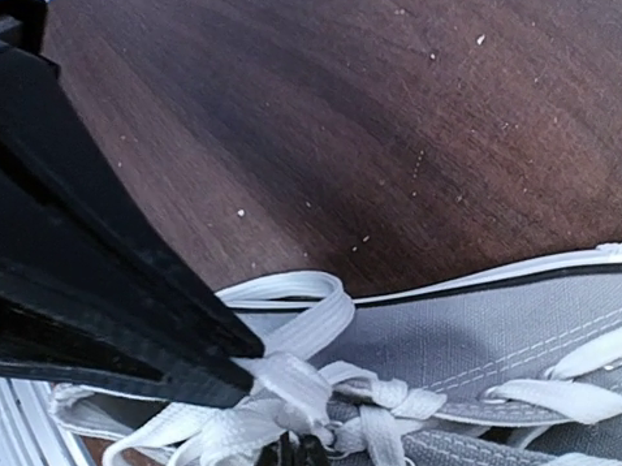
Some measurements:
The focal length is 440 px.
point (579, 414) depth estimate: 8 cm.
est. distance point (94, 25) to point (579, 414): 35 cm.
point (207, 63) z distance from camera: 22 cm.
